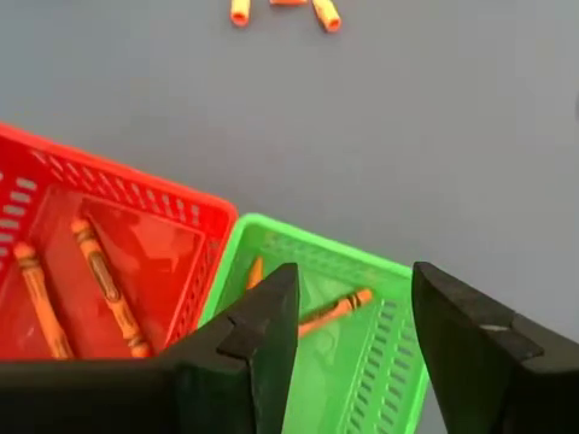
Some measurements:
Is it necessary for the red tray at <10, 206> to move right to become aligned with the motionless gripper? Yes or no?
Yes.
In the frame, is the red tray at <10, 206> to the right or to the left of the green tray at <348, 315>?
Left.
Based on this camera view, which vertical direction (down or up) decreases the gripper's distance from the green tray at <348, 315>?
Down.
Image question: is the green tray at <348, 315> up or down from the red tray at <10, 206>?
Down.
